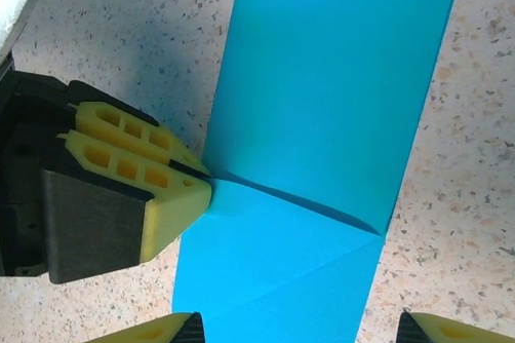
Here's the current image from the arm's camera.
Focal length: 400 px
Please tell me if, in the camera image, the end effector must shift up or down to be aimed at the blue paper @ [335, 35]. Up
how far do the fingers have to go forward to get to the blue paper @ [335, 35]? ~10.2 centimetres
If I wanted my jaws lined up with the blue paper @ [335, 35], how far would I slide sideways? Right by 1.4 centimetres
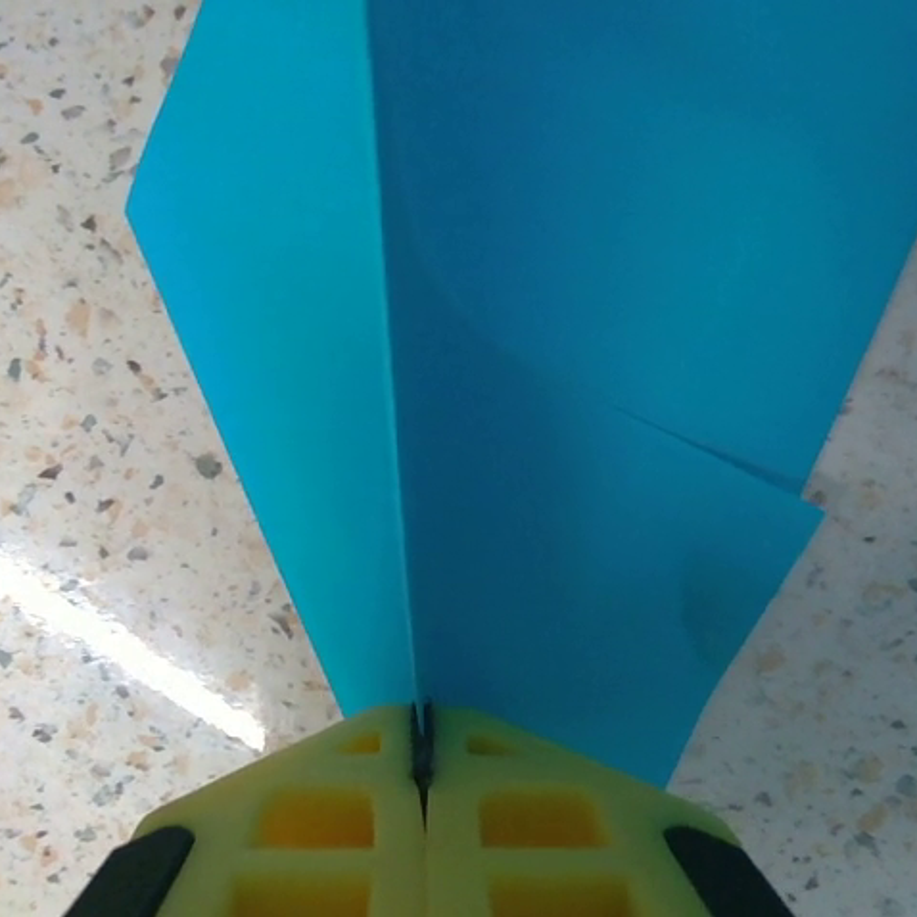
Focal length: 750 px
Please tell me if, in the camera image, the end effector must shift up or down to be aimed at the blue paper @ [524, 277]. Up
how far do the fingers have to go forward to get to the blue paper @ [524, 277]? ~3.3 centimetres
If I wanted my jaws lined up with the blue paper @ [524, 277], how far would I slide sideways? Right by 1.3 centimetres
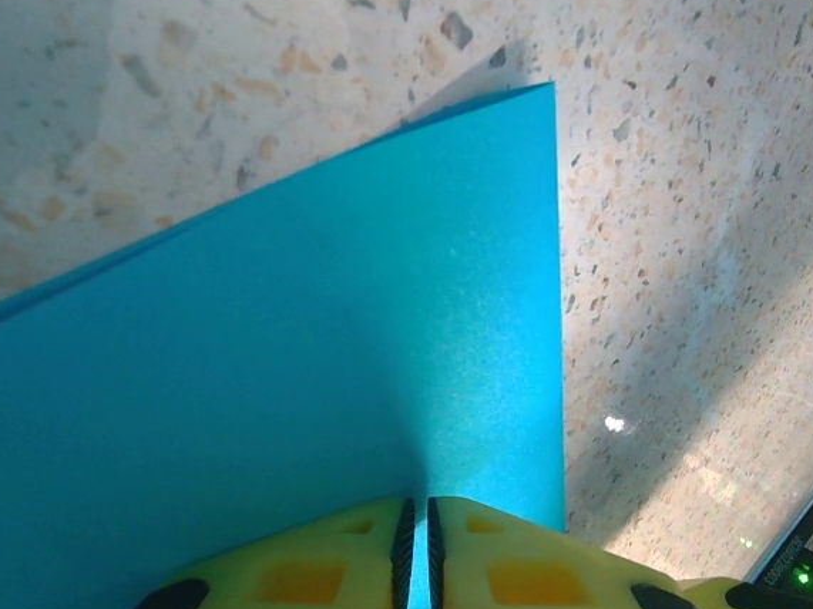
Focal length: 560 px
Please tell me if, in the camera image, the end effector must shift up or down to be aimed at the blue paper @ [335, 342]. Up
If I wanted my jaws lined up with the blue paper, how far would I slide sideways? Left by 1.0 centimetres
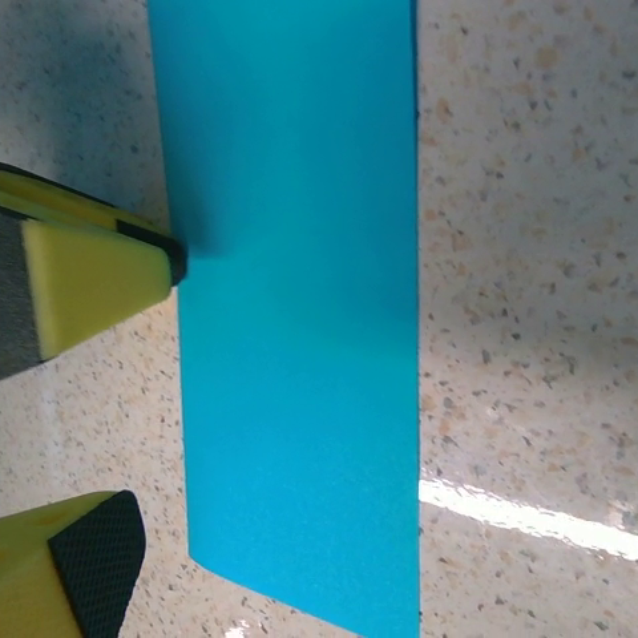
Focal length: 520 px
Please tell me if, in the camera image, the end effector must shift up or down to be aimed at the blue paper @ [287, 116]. Up
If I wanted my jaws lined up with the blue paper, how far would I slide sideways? Left by 2.9 centimetres
